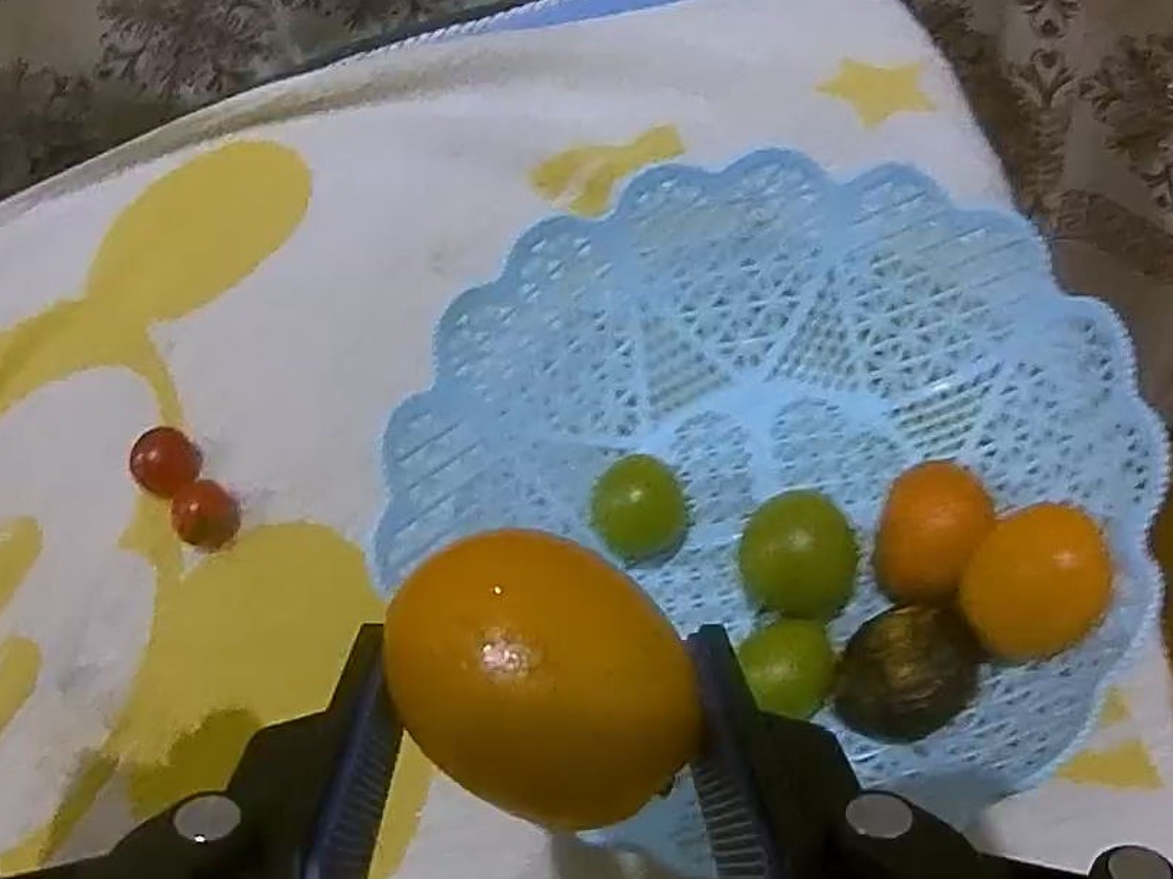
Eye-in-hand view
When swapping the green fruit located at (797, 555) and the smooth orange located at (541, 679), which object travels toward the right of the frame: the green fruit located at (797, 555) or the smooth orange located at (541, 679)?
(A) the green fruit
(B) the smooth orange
B
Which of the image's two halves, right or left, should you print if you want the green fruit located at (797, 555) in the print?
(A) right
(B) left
A
